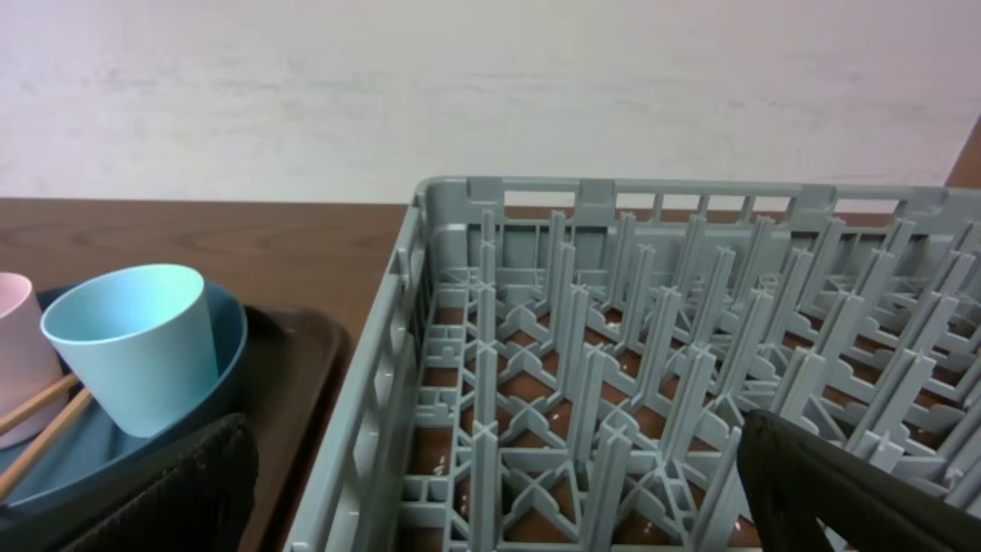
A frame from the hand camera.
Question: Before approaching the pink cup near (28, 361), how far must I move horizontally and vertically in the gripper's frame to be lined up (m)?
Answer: left 0.256 m / down 0.087 m

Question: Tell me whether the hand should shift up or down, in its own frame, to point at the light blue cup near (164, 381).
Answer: down

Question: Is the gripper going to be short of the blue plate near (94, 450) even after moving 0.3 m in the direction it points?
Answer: no

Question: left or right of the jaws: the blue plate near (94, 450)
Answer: left

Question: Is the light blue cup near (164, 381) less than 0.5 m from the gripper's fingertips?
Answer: yes

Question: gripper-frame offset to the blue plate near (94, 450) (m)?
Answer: left 0.229 m / down 0.141 m / forward 0.144 m

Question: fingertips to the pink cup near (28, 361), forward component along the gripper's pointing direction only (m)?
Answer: approx. 0.156 m

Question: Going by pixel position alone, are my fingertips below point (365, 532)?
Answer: no

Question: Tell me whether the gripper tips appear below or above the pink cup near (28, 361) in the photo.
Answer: below

